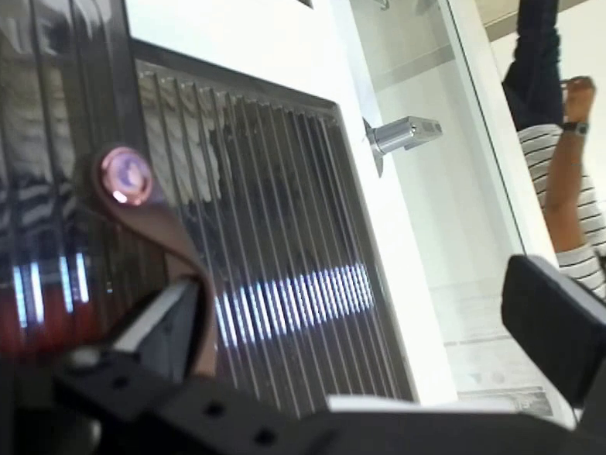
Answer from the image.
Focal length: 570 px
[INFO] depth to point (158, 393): 3.9in
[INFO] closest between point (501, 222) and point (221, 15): Point (221, 15)
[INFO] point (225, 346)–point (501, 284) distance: 45.6in
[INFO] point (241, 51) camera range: 10.7in
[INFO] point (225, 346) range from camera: 8.2in
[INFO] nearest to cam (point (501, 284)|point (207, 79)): Point (207, 79)
